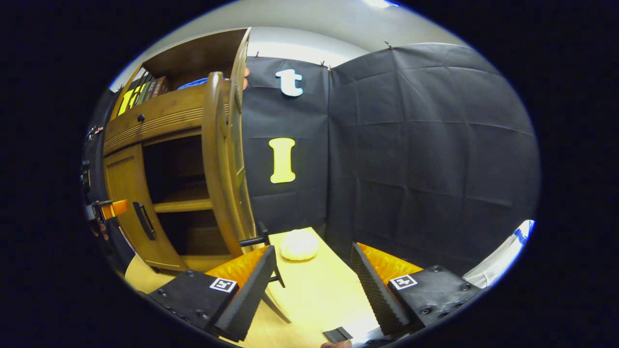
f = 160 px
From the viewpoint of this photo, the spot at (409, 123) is 59.9 centimetres away.
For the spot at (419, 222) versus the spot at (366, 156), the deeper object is the spot at (366, 156).
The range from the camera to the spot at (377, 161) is 80.0 centimetres.
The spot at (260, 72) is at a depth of 81.7 centimetres.
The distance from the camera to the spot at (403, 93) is 58.4 centimetres.
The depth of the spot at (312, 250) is 57.9 centimetres.
